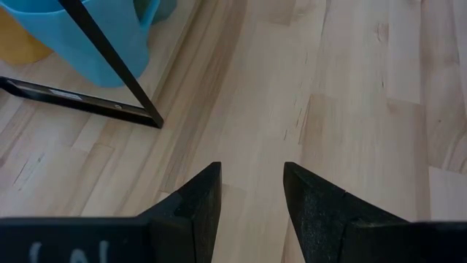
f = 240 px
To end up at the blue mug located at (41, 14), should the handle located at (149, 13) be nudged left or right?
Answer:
Left.
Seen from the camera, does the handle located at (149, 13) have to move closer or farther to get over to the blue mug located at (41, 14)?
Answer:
Closer.
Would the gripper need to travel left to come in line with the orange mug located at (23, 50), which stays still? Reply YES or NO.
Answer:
YES.
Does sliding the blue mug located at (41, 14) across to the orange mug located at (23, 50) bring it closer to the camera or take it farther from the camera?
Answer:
Farther.
